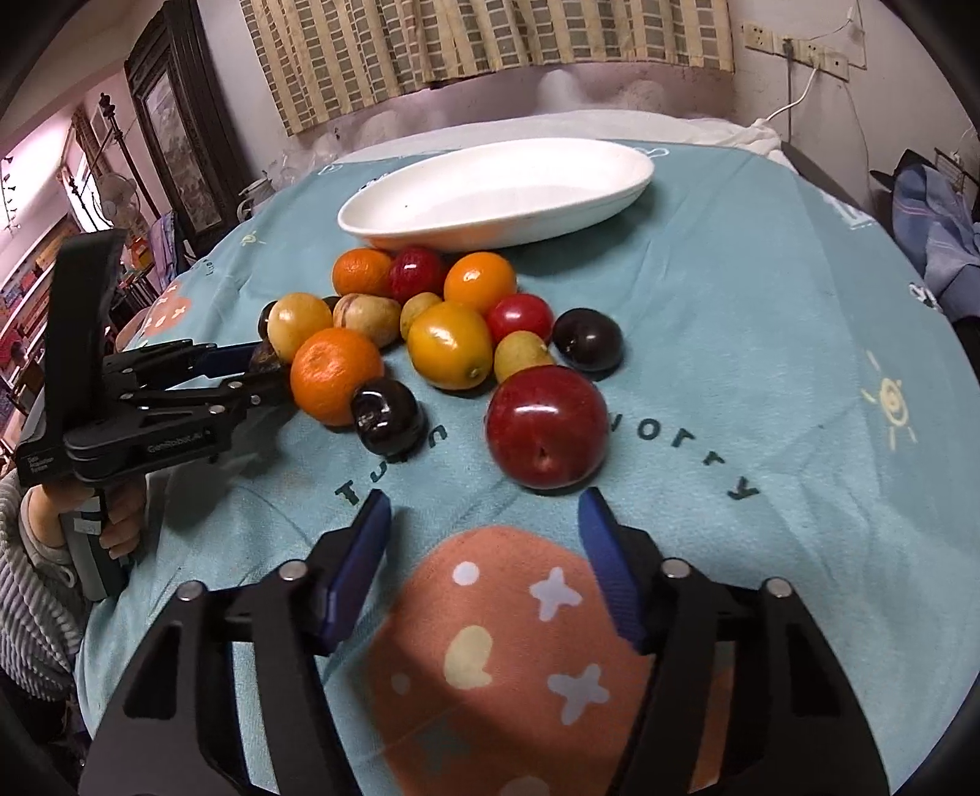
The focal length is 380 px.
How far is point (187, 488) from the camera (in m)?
0.170
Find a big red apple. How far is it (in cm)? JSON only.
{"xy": [547, 425], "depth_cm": 11.2}
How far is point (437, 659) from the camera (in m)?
0.095
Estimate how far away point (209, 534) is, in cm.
14.5
